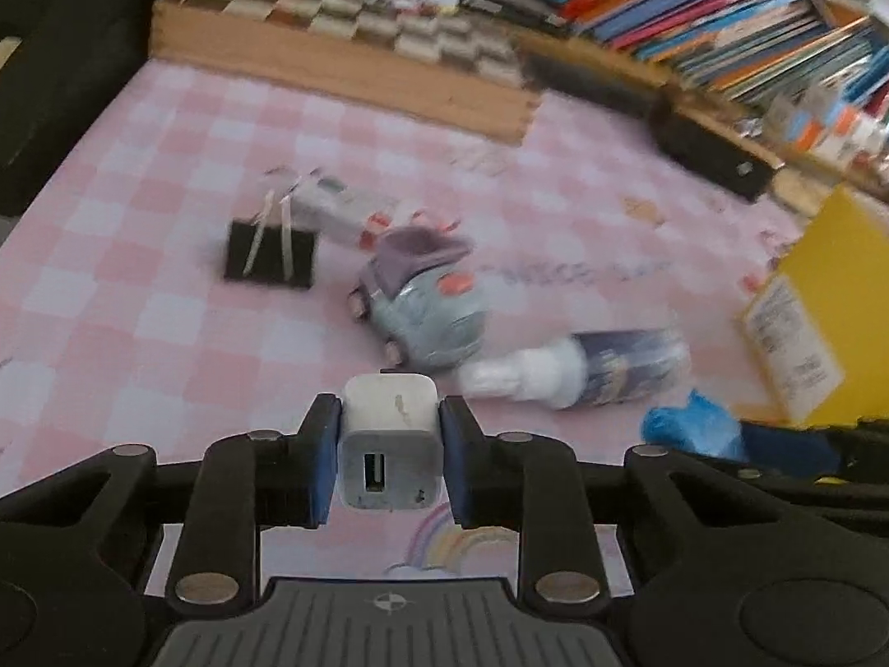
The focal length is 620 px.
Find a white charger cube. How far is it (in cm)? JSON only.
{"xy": [392, 457], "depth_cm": 12.3}
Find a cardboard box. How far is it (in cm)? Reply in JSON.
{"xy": [872, 320], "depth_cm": 25.7}
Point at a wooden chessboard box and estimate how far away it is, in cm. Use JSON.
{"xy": [392, 53], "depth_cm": 41.2}
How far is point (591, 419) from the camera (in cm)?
27.1
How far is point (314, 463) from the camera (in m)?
0.10
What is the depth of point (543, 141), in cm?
48.1
